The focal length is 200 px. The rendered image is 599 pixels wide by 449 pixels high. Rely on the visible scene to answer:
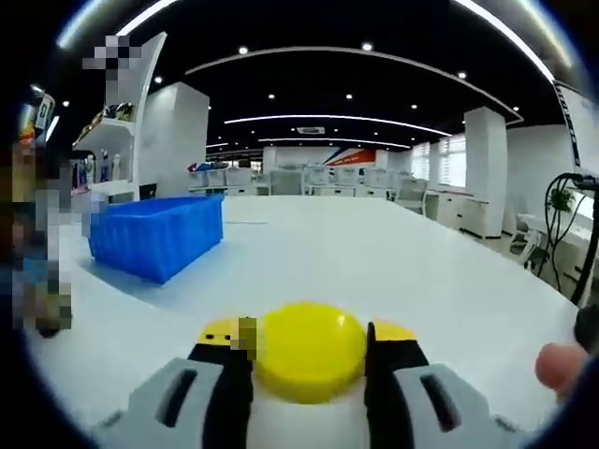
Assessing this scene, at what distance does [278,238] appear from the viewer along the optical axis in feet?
1.093

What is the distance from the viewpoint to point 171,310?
128 millimetres

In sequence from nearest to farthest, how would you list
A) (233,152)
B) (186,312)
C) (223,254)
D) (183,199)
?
(186,312) < (223,254) < (183,199) < (233,152)

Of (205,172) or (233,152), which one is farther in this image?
(233,152)

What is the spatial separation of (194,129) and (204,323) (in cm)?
369.7

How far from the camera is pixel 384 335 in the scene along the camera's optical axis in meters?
0.079

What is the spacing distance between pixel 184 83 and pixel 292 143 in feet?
12.929

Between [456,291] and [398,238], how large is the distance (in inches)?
7.21

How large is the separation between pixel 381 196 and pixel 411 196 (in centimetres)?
42.3

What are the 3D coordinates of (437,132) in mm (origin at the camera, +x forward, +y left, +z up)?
(4240, -3580, 2598)

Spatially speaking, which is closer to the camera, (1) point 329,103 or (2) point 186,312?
(2) point 186,312

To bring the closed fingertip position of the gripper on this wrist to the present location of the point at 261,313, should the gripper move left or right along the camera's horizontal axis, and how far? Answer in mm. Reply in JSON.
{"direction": "left", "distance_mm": 50}

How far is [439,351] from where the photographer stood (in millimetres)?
91

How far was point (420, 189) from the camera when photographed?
222.6 centimetres

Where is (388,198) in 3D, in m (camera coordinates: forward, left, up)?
(2.334, -0.993, 0.327)

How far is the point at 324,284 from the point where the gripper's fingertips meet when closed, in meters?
0.063

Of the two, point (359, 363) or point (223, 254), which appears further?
point (223, 254)

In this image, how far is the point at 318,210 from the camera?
2.002 feet

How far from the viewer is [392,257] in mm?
254

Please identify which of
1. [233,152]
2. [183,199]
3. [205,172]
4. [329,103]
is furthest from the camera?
[233,152]

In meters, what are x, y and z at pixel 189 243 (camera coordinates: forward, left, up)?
(0.211, 0.149, -0.024)

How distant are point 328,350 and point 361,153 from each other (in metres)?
6.393

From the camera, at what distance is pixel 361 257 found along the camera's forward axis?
257 mm

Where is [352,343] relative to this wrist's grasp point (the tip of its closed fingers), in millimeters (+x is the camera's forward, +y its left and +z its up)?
(-47, -9, -2)

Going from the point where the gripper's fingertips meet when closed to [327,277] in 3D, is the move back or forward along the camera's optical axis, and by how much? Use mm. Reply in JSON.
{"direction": "forward", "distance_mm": 78}

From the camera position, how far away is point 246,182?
102.22 inches

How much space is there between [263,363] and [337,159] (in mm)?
6234
